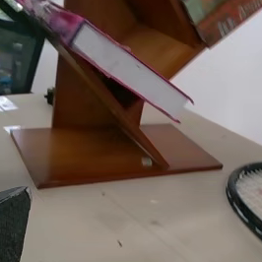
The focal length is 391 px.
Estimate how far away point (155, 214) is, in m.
0.469
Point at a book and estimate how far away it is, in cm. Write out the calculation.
Pixel: (104, 50)
Endpoints: (89, 61), (106, 35)
Size in the image = sqrt((106 - 89)^2 + (61 - 35)^2) = 31 px
True size: about 2.9 cm
Depth = focal length * true size / size in the image = 391 * 2.9 / 31 = 36.6 cm
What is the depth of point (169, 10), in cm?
47.0
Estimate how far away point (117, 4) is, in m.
0.574
